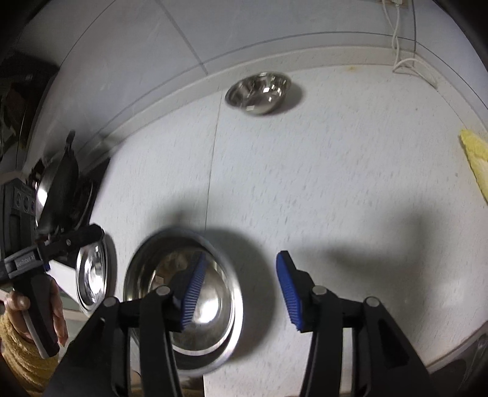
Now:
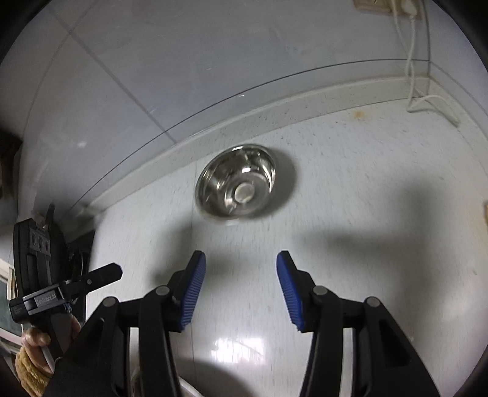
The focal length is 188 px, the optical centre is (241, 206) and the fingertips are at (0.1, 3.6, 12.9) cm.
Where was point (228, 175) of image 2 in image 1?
[253, 89]
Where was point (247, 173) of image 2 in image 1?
[266, 93]
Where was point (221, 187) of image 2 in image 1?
[247, 96]
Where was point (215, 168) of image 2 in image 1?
[245, 81]
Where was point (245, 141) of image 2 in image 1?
[267, 70]
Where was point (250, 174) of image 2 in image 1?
[268, 94]
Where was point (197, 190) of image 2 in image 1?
[227, 95]
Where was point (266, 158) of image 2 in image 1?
[282, 80]
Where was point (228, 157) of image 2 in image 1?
[254, 79]
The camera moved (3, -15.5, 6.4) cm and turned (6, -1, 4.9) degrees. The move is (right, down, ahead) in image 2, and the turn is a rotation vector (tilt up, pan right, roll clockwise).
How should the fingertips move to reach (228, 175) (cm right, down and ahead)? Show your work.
Match in image 1: (253, 89)
Lens distortion: too large to triangulate
Depth by eye ≈ 29.0 cm
Right of the camera = (x - centre x) · depth / focal length = (228 - 241) · 29.0 / 188 = -2.0 cm
Down from the camera = (y - centre y) · depth / focal length = (175 - 206) · 29.0 / 188 = -4.8 cm
From the fingertips = (right, down, depth) - fingertips = (-2.0, -4.8, 29.0) - (0.1, 3.6, 12.9) = (-2.1, -8.4, 16.1) cm
Between the fingers? no
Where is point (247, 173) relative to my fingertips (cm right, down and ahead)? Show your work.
Match in image 1: (266, 93)
Lens distortion: too large to triangulate
Depth by eye ≈ 28.4 cm
Right of the camera = (x - centre x) · depth / focal length = (247 - 241) · 28.4 / 188 = 0.9 cm
Down from the camera = (y - centre y) · depth / focal length = (173 - 206) · 28.4 / 188 = -5.0 cm
From the fingertips = (right, down, depth) - fingertips = (0.9, -5.0, 28.4) - (0.1, 3.6, 12.9) = (0.8, -8.6, 15.5) cm
Between the fingers? no
